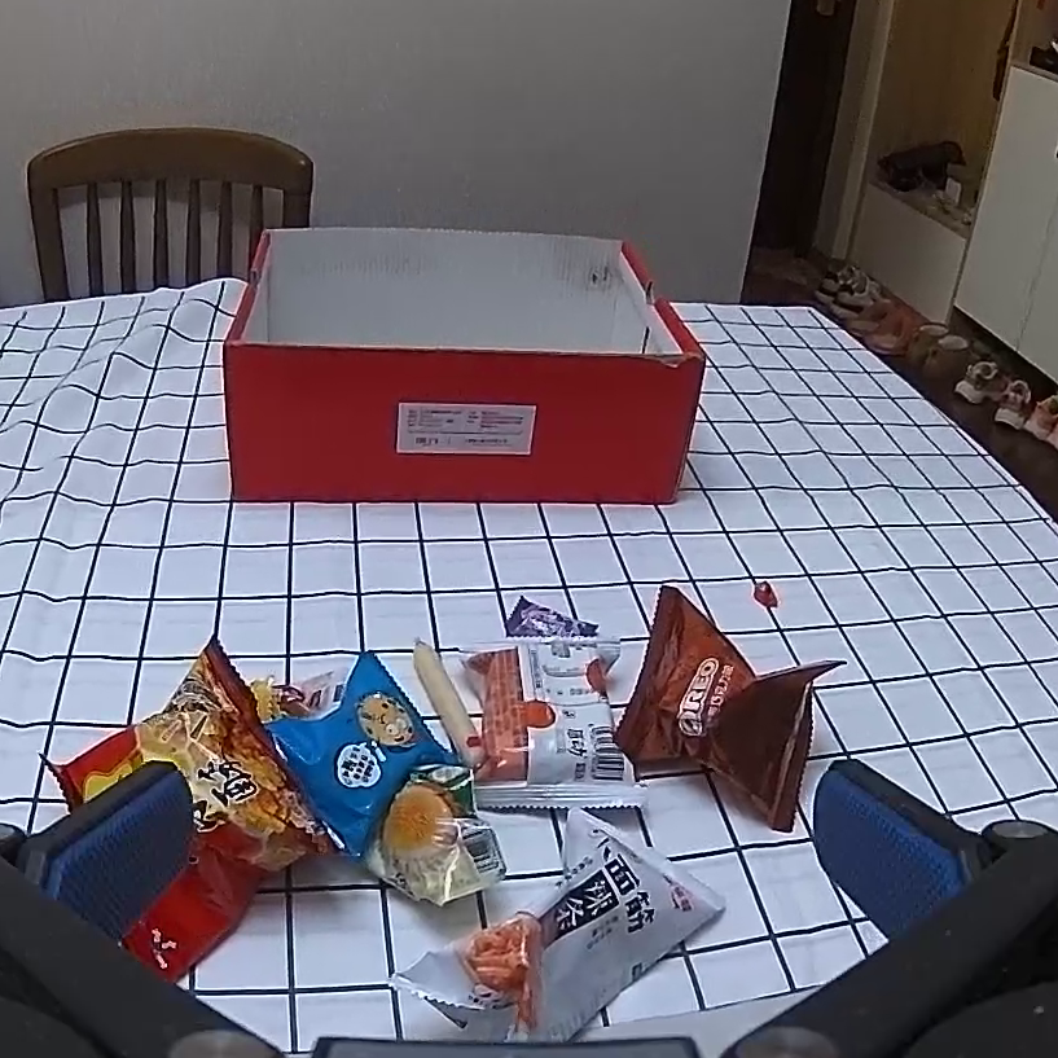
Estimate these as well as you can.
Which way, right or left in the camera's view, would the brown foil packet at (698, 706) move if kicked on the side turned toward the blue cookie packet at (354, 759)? right
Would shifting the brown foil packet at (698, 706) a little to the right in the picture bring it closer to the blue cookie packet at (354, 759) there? no
